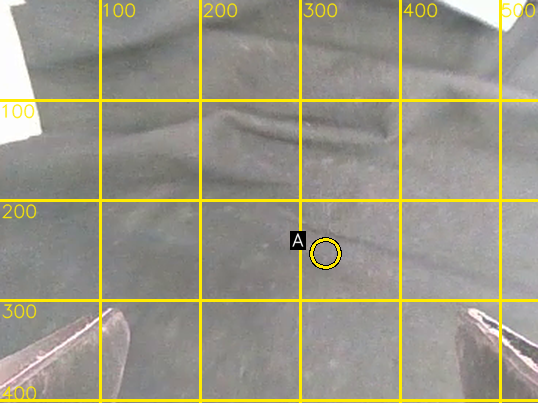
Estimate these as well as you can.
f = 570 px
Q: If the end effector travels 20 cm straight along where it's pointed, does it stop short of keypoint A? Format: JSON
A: {"answer": false}
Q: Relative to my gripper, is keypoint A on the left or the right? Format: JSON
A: {"answer": "right"}
